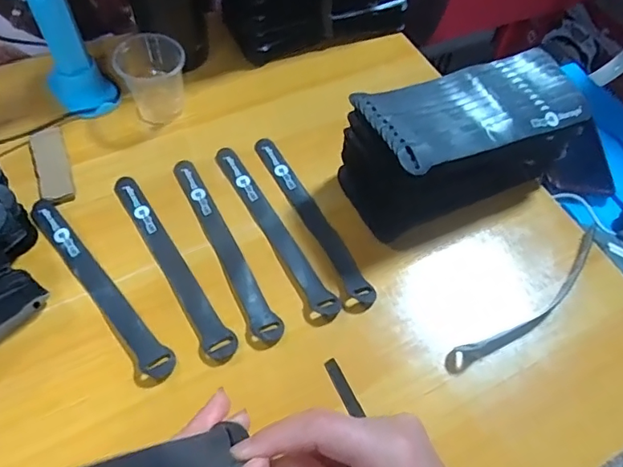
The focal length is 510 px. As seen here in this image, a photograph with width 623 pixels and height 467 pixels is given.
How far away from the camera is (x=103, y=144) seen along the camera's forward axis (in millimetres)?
518

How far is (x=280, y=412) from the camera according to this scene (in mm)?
378

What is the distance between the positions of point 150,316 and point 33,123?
26.7 cm

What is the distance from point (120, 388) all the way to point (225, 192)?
195mm

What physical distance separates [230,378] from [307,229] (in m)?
0.148

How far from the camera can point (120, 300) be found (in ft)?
1.384

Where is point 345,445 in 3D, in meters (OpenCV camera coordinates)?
(0.015, 0.095, 0.230)

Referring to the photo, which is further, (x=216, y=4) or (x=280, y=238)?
(x=216, y=4)

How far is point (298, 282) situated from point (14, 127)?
33.6 centimetres

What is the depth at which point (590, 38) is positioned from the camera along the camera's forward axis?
121.3 centimetres

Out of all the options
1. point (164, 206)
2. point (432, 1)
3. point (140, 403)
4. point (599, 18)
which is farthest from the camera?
point (599, 18)

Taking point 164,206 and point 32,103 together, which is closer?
point 164,206

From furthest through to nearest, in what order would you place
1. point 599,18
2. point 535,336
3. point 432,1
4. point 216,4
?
point 599,18 → point 432,1 → point 216,4 → point 535,336

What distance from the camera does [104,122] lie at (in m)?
0.539

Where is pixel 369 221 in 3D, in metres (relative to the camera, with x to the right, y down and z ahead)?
(0.053, -0.011, 0.468)

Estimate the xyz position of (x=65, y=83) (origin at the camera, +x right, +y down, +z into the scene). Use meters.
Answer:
(-0.258, -0.157, 0.540)

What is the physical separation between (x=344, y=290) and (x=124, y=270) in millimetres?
187

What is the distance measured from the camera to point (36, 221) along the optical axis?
459 millimetres

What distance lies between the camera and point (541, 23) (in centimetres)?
128.9

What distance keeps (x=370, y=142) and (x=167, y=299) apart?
0.210 m

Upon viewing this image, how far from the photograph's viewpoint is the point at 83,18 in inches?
23.38

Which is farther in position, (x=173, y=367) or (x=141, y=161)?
(x=141, y=161)

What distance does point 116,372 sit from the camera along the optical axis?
0.390 meters
